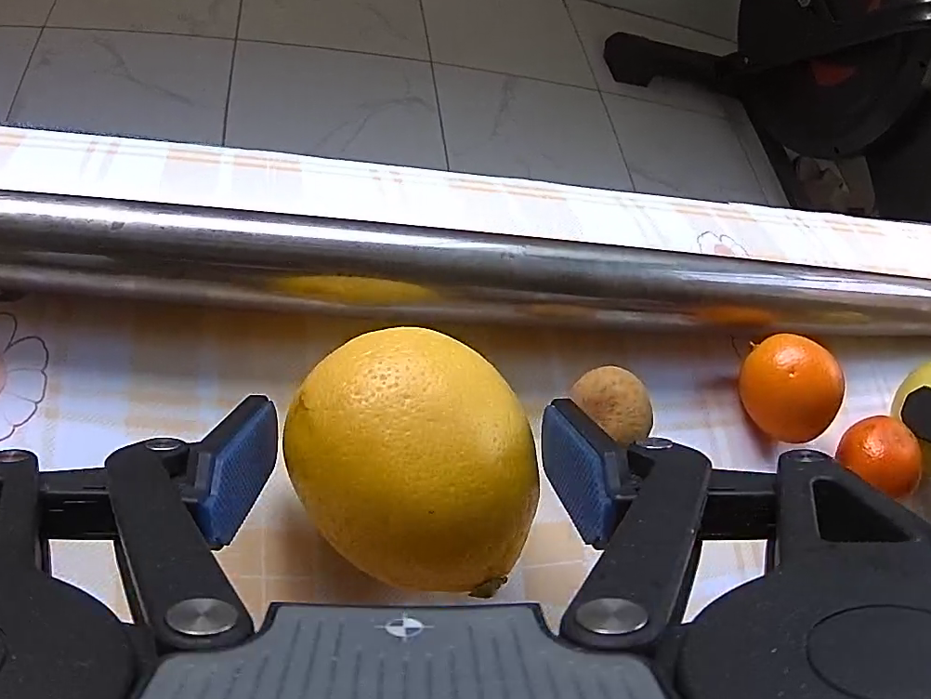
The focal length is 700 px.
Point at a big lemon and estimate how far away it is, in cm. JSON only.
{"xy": [411, 464], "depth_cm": 12.4}
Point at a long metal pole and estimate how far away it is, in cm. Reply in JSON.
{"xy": [29, 242], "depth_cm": 16.9}
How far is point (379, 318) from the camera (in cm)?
19.9
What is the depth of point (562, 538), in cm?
18.2
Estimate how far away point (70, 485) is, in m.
0.089
